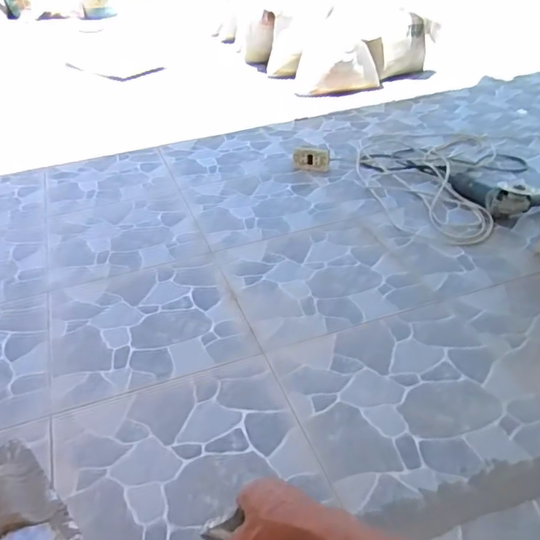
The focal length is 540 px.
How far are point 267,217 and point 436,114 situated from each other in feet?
3.052

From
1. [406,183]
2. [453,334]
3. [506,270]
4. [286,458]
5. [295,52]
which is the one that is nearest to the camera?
[286,458]

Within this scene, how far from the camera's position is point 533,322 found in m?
1.086

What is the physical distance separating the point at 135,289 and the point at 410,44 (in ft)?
5.803

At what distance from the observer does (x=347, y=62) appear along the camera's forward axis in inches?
87.39

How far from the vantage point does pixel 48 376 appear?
1.038 m

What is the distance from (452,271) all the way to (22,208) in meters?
1.233

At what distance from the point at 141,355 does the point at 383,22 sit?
6.213 ft

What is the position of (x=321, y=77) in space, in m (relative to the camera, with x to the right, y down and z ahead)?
(0.213, -0.803, 2.261)

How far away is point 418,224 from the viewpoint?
1.411 m

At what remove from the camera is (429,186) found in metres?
1.555

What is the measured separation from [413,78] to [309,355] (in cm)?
189.7

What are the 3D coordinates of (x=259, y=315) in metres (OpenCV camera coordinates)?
(-0.022, 0.097, 1.151)

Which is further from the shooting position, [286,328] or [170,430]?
[286,328]

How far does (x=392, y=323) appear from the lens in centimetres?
111.0

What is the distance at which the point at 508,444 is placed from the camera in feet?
2.832

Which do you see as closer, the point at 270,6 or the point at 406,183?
the point at 406,183

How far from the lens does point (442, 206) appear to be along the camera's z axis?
1.476m

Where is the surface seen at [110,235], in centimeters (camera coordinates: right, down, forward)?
(-43.4, -9.5, 146.8)

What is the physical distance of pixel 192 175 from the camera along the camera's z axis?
1.731 meters

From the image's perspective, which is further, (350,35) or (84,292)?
(350,35)

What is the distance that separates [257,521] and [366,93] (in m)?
2.261

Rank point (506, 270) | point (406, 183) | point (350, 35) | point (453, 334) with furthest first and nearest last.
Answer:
point (350, 35) → point (406, 183) → point (506, 270) → point (453, 334)
